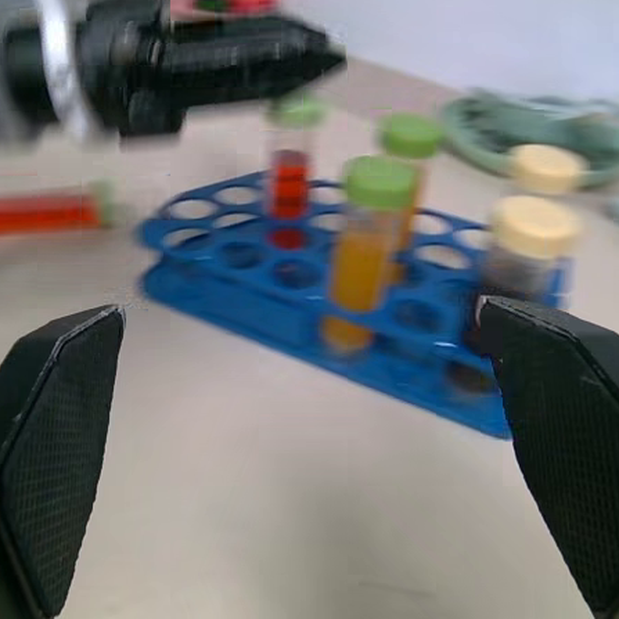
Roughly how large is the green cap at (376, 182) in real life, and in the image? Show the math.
Actual span ≈ 3.0 cm
Opposite edges: (345, 182), (416, 182)
Apparent span = 416 - 345 = 71 px
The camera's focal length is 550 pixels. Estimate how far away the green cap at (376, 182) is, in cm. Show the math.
Distance = focal length × actual span / apparent span = 550 × 3.0 / 71 = 23.2 cm
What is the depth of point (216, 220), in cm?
34.5
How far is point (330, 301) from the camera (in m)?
0.286
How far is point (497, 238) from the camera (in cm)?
23.1
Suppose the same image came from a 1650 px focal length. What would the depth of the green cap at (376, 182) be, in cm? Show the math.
Distance = focal length × actual span / apparent span = 1650 × 3.0 / 71 = 69.7 cm
